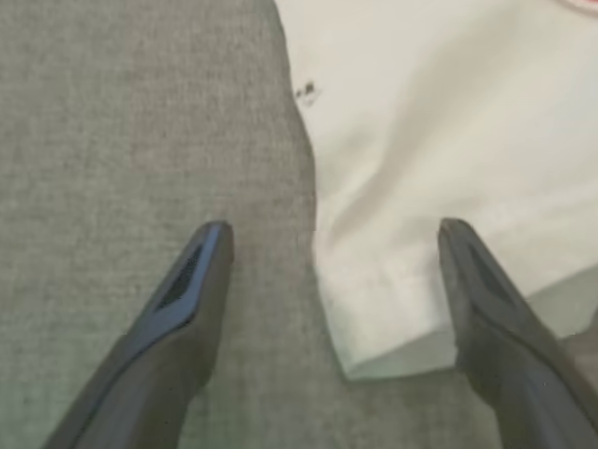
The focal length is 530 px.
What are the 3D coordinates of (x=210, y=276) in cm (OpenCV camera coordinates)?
(-1.5, 0.9, 8.9)

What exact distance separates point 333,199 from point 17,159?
2.54 inches

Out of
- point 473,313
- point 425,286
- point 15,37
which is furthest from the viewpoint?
point 15,37

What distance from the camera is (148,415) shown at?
0.236 ft

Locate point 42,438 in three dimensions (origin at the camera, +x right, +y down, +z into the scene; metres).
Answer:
(-0.041, 0.034, 0.089)

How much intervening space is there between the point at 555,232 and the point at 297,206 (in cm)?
5.4

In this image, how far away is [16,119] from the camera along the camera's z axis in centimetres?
11.3

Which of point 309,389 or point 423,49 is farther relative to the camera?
point 423,49

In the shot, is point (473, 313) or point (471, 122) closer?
point (473, 313)

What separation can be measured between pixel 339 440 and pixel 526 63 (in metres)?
0.098

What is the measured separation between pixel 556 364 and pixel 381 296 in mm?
36

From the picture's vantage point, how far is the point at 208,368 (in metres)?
0.087

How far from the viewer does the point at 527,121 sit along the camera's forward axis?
11.7 centimetres

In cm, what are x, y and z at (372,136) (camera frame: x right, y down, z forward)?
(1.6, -1.9, 11.2)

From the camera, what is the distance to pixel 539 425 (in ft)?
0.222

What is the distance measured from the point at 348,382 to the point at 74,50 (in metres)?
0.096

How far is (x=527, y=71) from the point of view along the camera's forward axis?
0.410 ft

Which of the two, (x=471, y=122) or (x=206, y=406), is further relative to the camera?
(x=471, y=122)

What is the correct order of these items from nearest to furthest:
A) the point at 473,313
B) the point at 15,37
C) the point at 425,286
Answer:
the point at 473,313 < the point at 425,286 < the point at 15,37

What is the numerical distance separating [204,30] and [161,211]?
51 millimetres

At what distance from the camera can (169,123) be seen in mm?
117

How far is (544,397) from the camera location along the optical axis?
69mm

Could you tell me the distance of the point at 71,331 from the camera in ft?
0.315
